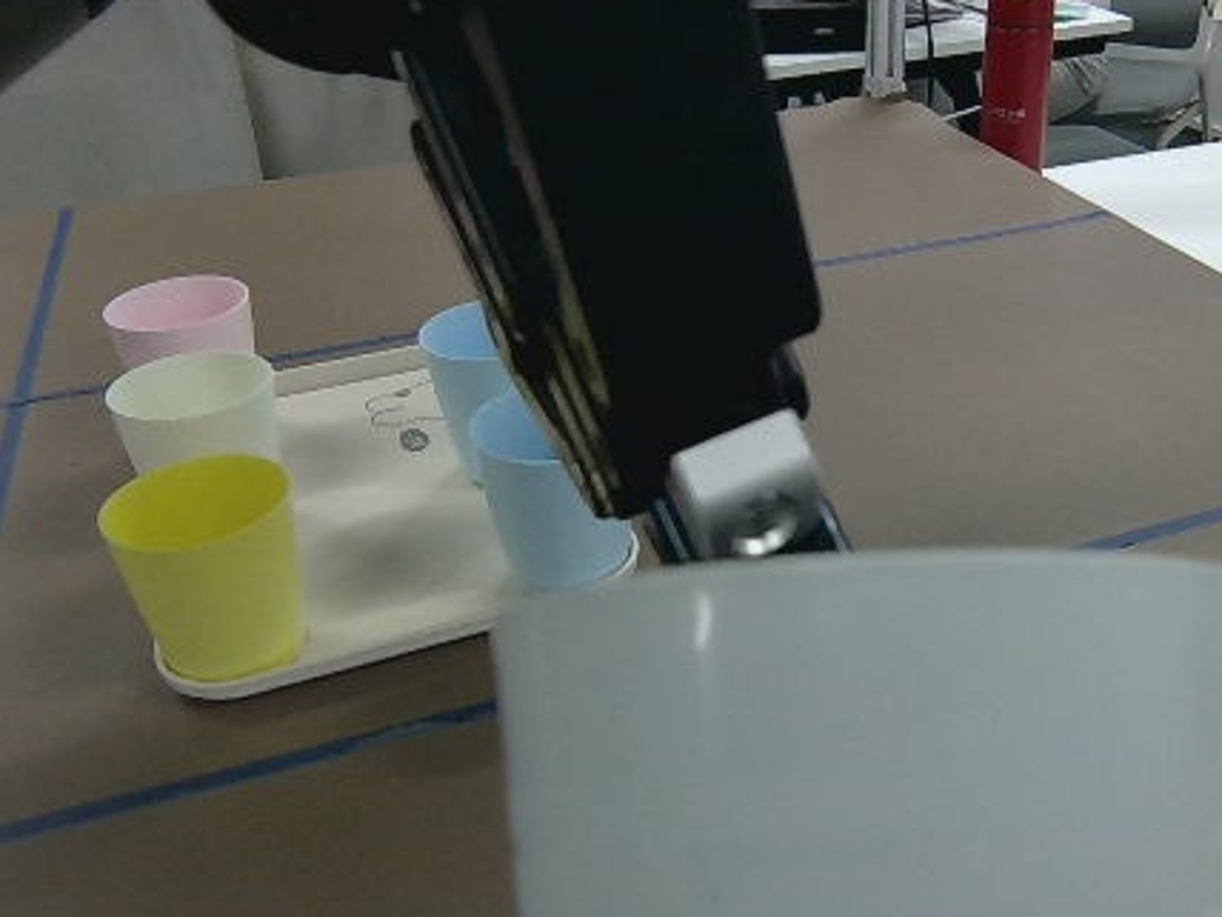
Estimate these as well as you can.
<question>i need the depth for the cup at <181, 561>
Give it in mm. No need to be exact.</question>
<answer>533</answer>
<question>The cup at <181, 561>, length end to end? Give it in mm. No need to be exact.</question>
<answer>97</answer>
